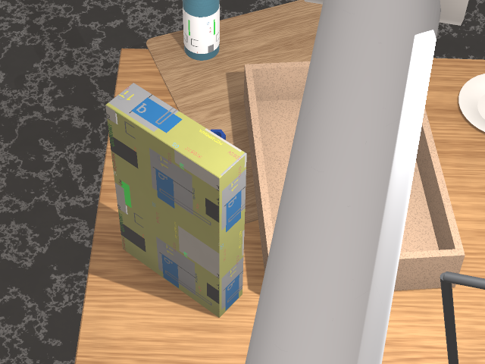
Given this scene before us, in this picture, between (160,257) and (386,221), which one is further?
(160,257)

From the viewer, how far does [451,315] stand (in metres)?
1.176

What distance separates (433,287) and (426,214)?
0.126m

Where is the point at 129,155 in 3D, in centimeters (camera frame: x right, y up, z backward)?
(-14.0, 3.2, -128.7)

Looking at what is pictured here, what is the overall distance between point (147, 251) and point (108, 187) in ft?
0.536

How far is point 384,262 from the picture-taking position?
0.592 metres

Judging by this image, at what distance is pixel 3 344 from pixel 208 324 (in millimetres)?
951

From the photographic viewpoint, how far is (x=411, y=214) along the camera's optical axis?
4.969 ft

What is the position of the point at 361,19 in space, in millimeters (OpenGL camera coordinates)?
(72, 99, -636)

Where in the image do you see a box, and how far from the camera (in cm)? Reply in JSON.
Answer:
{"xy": [179, 197], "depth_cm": 126.8}

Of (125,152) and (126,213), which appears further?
(126,213)

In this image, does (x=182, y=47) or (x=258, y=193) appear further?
(x=182, y=47)

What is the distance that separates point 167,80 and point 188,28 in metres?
0.089

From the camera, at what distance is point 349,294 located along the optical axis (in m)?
0.574

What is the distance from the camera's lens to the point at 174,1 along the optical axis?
2926 mm

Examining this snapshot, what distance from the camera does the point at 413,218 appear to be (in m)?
1.509

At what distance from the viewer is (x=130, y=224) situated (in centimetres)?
140.5

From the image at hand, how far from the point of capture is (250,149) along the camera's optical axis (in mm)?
1581
